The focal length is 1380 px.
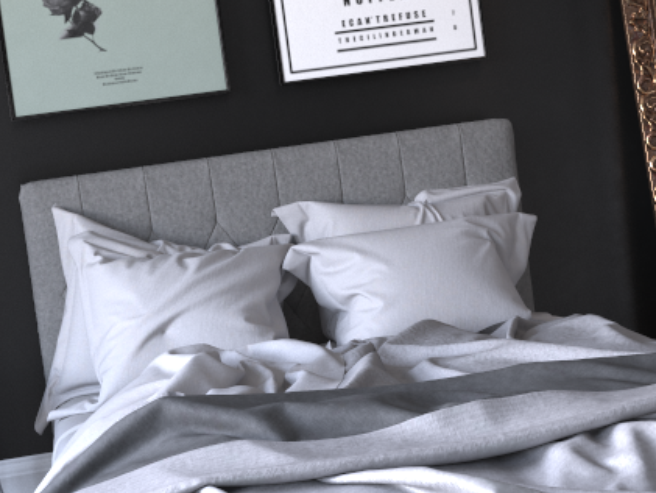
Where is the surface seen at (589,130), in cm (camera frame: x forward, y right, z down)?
(529, 99, -44)

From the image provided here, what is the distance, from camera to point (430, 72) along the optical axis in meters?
5.14

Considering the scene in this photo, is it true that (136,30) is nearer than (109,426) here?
No

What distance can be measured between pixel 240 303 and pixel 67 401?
27.1 inches

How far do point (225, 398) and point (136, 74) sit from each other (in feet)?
7.00

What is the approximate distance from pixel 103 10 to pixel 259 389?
1.97 metres

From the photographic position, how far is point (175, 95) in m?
4.91

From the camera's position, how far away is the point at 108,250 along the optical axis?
4.54 m

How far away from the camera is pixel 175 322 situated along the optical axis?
4253mm

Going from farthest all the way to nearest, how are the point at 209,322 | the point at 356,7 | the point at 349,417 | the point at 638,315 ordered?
the point at 638,315 > the point at 356,7 > the point at 209,322 > the point at 349,417

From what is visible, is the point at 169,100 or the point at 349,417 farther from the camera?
the point at 169,100

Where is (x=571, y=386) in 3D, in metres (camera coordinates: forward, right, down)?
(3.07, 0.53, 0.30)

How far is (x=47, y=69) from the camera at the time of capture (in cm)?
481

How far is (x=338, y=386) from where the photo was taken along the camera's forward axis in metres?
3.46

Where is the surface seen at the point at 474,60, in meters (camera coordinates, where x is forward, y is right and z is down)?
(5.12, 0.54, -0.69)

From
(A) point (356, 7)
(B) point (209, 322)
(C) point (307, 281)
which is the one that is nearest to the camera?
(B) point (209, 322)

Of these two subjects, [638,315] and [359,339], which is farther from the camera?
[638,315]

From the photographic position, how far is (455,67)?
5.16m

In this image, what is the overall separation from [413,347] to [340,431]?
94 cm

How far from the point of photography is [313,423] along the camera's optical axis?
2921 millimetres

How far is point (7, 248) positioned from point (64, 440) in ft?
3.84

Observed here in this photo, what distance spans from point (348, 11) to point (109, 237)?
48.1 inches

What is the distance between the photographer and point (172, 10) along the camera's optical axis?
4889mm
